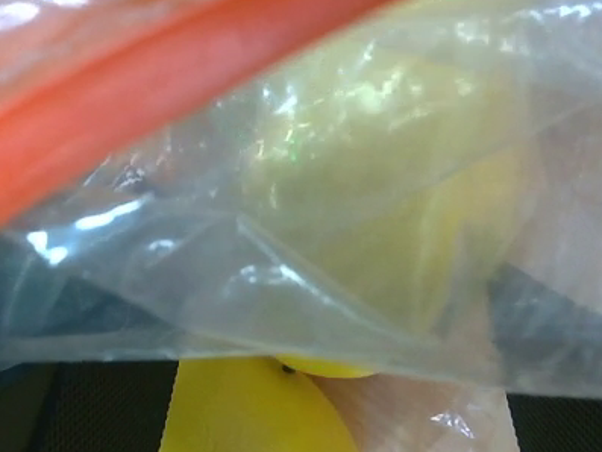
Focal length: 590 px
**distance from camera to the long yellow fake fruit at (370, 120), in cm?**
That's 16.3cm.

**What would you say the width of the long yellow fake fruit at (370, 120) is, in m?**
My estimate is 0.073m.

